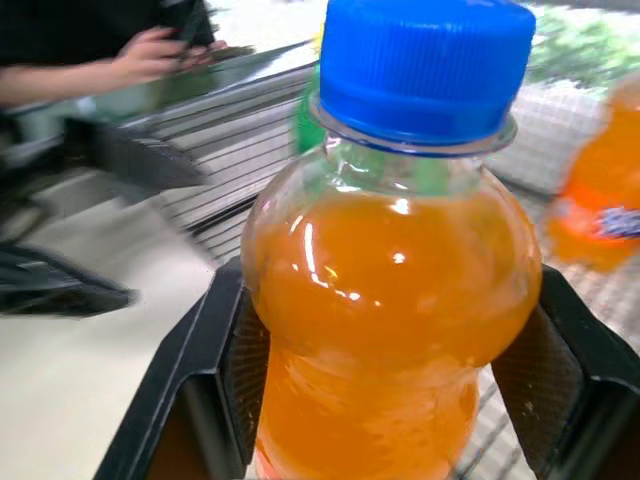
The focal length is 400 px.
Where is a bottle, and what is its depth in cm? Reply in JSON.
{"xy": [390, 281], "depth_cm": 6.1}
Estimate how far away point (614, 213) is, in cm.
26.4
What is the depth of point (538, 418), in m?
0.068
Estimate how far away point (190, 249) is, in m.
0.316
